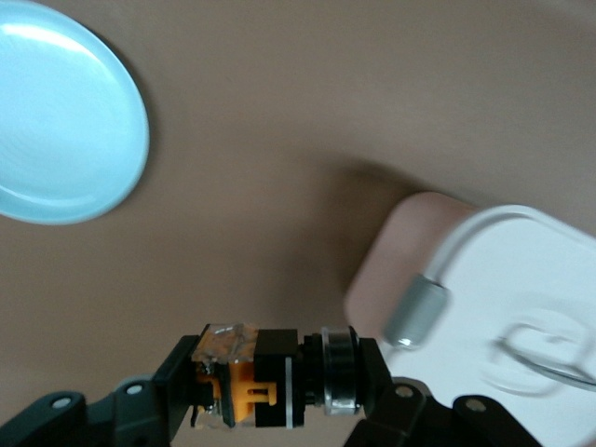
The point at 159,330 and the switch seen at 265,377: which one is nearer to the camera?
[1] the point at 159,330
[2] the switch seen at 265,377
2
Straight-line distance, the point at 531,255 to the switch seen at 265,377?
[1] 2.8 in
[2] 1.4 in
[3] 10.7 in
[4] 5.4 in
3
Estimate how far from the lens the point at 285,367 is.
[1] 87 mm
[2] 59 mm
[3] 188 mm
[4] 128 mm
4
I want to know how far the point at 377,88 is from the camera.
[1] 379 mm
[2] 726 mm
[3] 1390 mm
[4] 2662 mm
1
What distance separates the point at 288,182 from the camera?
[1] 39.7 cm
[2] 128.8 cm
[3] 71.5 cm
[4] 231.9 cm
1
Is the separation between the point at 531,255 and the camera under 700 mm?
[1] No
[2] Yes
2
